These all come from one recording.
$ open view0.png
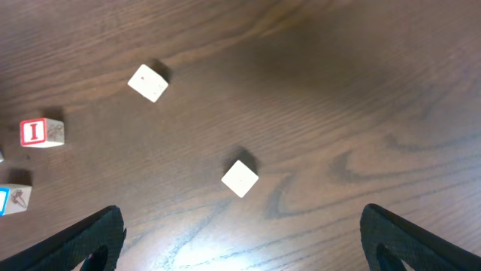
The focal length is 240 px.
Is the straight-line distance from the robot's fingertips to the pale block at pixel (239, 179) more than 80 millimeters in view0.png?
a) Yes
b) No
a) Yes
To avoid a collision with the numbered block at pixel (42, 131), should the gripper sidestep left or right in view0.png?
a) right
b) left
a) right
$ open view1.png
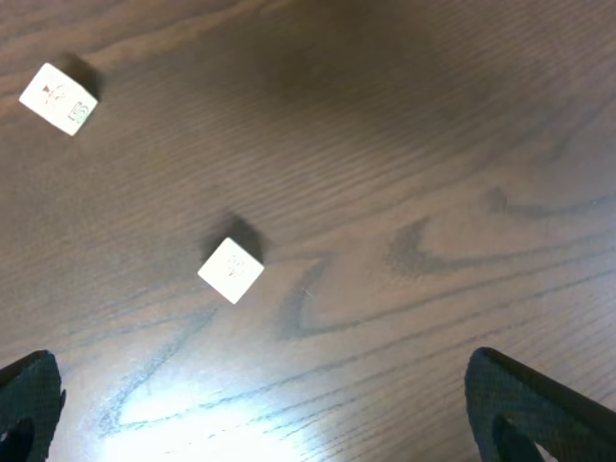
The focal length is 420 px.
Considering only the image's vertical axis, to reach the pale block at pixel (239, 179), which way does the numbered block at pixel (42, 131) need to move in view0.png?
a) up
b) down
b) down
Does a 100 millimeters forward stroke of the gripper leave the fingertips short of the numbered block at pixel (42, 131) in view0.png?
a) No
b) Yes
b) Yes
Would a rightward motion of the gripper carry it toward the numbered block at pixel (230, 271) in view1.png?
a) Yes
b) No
b) No
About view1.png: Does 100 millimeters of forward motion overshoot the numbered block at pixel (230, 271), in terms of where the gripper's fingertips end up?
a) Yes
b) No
b) No
